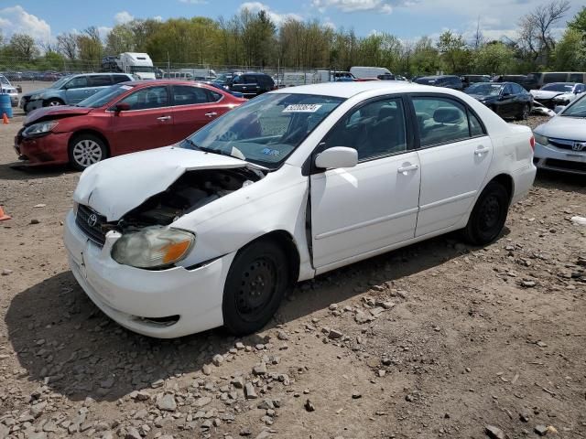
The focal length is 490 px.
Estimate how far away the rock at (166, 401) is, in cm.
271.5
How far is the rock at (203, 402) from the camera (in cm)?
274.2
